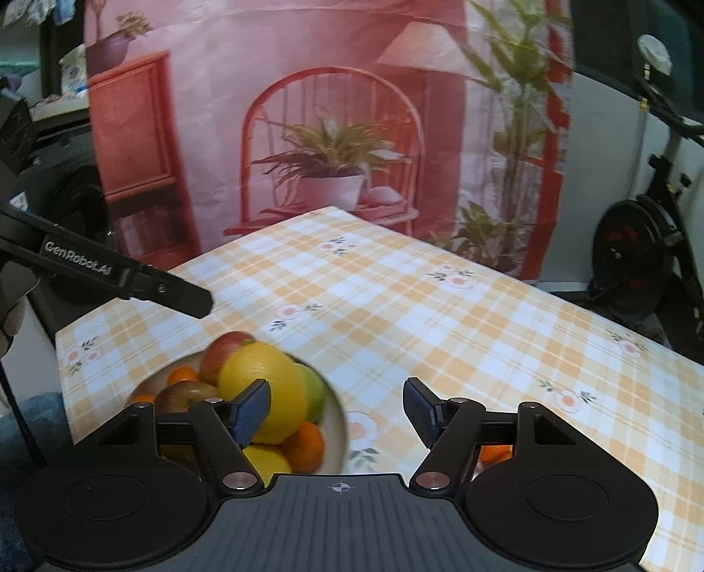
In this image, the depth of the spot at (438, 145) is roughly 682 mm.
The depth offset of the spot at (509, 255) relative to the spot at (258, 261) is 399 mm.
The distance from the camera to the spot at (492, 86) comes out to 599 mm.
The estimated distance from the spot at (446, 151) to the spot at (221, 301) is 622 mm.
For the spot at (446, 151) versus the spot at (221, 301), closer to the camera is the spot at (221, 301).
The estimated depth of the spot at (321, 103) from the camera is 585 mm.
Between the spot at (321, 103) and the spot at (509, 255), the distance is 686 mm.
